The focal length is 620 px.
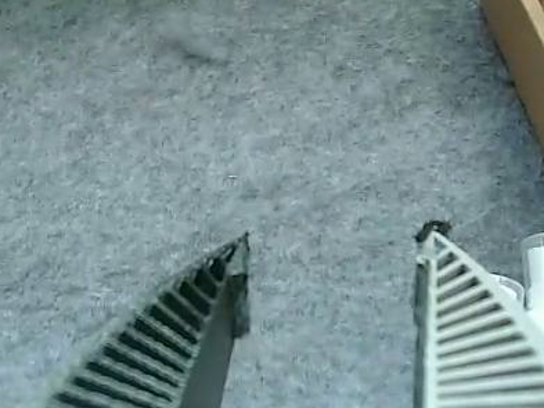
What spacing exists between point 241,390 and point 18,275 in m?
0.099

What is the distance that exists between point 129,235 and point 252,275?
0.052 m

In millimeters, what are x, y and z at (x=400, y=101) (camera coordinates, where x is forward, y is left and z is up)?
(245, -51, 40)

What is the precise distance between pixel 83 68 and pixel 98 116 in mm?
31

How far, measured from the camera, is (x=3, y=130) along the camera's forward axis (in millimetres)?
276

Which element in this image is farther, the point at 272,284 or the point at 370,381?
the point at 272,284

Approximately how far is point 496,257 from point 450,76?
77 mm

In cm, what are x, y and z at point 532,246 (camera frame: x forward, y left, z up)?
(19.9, -8.1, -1.3)

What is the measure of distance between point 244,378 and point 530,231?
10.7cm

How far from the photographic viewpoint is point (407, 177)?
23.0 centimetres

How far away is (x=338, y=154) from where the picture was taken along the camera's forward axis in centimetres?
23.9

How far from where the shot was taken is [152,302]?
109 millimetres

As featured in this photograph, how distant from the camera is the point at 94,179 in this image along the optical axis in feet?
0.836

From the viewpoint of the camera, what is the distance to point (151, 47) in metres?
0.283

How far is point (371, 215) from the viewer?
22.6cm

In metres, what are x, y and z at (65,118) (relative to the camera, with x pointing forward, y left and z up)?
(0.273, 0.091, 0.038)

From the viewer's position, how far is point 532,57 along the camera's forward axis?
0.679 ft

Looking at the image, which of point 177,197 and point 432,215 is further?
point 177,197

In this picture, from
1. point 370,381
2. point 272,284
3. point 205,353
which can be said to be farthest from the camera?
point 272,284

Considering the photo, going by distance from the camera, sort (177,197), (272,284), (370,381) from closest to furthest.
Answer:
(370,381)
(272,284)
(177,197)

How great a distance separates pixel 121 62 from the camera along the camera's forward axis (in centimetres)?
28.2

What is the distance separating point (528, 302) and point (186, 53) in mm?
173

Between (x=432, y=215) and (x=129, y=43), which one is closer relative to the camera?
(x=432, y=215)
